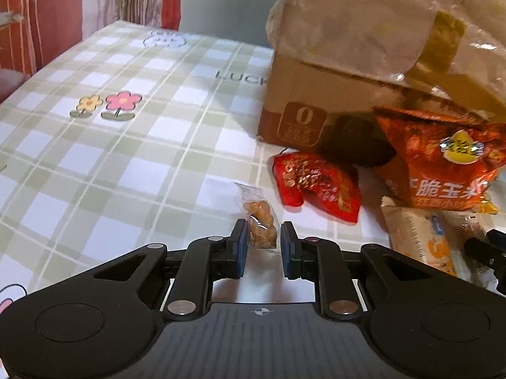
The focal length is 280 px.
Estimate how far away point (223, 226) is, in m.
0.184
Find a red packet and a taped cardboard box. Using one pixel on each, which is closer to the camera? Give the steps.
Red packet: pixel (319, 185), depth ≈ 21.4 cm
Taped cardboard box: pixel (378, 24), depth ≈ 15.7 cm
Comparison: 15.7 < 21.4
Answer: taped cardboard box
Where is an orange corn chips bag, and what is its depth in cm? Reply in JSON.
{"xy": [452, 163], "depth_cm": 15.4}
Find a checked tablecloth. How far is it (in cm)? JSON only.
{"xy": [121, 152], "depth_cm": 21.1}
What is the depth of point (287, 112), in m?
0.221
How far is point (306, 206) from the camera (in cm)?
20.8
